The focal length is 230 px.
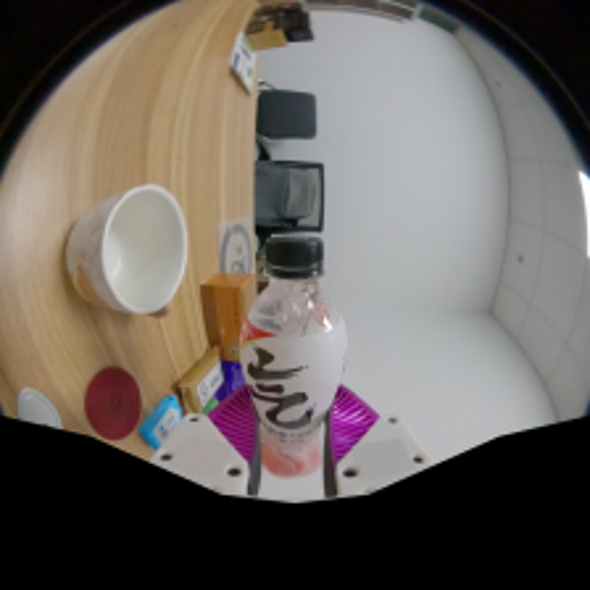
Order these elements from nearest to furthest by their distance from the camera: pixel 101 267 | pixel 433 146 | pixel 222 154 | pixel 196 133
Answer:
pixel 101 267, pixel 196 133, pixel 222 154, pixel 433 146

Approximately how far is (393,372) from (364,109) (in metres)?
1.740

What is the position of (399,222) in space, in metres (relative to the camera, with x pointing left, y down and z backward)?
(-0.743, -0.515, -1.481)

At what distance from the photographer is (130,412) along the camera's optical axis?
18.4cm

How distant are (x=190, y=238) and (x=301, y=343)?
29.5 centimetres

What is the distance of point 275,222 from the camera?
113.5 centimetres

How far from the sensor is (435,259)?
153.4 cm

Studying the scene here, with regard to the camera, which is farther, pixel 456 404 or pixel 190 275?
pixel 456 404

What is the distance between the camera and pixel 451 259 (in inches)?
59.43

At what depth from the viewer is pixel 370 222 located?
1514mm

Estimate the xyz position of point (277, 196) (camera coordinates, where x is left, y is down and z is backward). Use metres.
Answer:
(0.085, -0.477, -1.051)

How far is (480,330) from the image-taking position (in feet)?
4.529

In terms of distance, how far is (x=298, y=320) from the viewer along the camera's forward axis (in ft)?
0.297

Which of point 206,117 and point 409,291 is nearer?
point 206,117

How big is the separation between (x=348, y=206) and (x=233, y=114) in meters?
1.260

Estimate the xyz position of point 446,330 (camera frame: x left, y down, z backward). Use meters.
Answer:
(-1.123, 0.270, -1.430)

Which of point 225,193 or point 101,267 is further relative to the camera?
point 225,193

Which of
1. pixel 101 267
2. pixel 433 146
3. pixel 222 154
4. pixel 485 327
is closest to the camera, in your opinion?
pixel 101 267

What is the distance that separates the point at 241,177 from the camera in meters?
0.461

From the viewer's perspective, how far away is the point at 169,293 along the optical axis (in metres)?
0.163

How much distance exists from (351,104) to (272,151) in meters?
0.700

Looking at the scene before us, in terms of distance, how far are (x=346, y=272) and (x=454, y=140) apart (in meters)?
1.455

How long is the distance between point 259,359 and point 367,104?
6.010 ft
